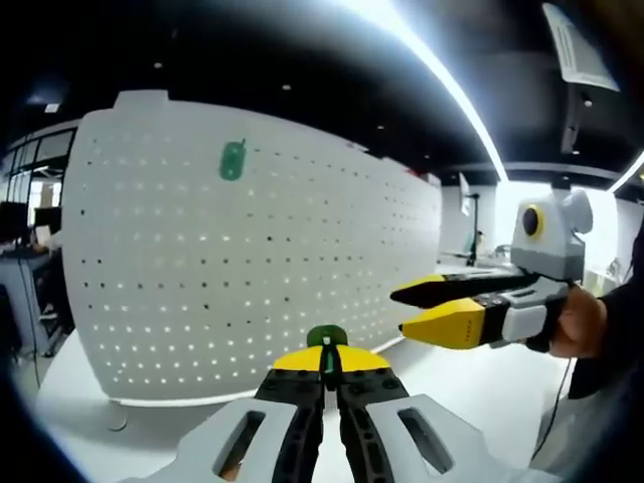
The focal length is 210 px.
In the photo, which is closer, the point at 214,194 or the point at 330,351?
the point at 330,351

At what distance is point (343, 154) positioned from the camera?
0.292m

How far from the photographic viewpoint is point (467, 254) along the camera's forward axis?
1.807 meters

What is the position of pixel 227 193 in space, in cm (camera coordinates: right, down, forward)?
(-10.6, -5.6, 20.8)

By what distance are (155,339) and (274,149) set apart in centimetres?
26.6

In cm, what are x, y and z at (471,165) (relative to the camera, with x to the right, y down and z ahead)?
(325.5, -180.8, 374.4)

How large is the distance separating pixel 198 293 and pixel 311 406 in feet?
0.649

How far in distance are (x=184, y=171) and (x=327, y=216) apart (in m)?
0.190

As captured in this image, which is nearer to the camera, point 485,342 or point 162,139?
point 485,342

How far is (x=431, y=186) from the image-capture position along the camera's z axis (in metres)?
0.454

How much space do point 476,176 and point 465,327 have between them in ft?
18.944

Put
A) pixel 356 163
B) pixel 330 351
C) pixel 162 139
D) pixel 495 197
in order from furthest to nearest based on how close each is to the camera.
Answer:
pixel 495 197, pixel 356 163, pixel 162 139, pixel 330 351

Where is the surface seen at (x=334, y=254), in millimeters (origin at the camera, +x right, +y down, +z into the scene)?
(12, 11, 303)

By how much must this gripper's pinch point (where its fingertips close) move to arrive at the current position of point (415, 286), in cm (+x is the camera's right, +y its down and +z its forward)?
(7.6, -1.7, 4.0)

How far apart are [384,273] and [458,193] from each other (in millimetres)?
5505

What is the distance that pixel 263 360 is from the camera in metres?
0.253

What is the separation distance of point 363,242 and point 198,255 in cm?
23.8

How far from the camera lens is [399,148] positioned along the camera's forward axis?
346.8 cm

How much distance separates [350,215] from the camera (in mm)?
312

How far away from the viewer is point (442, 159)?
3789 millimetres

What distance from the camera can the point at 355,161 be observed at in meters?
0.307

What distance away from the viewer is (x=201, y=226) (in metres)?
0.196

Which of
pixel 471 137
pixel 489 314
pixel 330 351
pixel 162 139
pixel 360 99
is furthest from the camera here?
pixel 471 137

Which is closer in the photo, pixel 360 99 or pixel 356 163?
pixel 356 163

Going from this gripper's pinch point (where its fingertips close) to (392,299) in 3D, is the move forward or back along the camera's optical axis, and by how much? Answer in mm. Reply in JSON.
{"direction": "forward", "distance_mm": 49}

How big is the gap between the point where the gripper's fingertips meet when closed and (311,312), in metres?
0.173

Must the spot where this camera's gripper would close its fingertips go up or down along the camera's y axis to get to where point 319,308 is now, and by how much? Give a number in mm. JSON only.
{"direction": "down", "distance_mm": 39}
